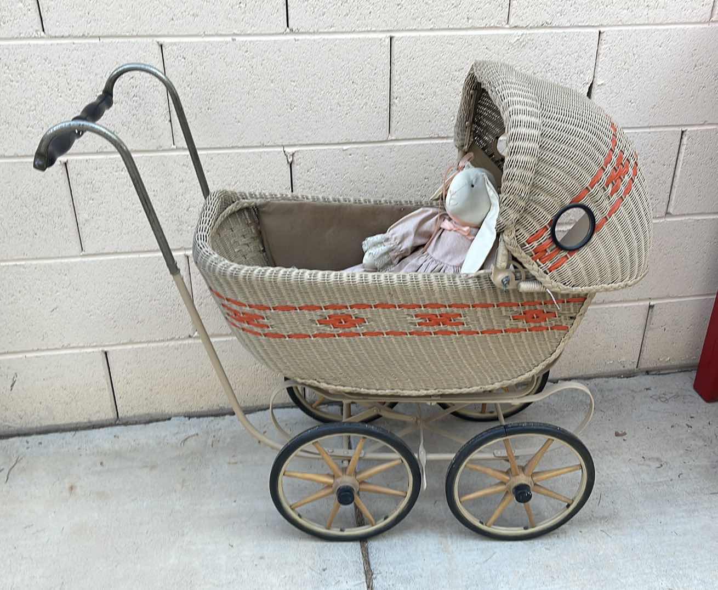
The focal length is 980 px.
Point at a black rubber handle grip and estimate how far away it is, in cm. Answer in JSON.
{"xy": [72, 135], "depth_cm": 145.5}
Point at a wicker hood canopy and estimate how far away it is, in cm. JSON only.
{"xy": [559, 177], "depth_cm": 144.9}
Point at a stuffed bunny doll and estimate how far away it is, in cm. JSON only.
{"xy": [440, 231], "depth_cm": 172.1}
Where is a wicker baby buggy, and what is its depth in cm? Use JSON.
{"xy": [422, 316], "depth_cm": 153.0}
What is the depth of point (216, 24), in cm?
176.1
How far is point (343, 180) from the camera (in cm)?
192.2
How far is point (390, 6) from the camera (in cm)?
179.1
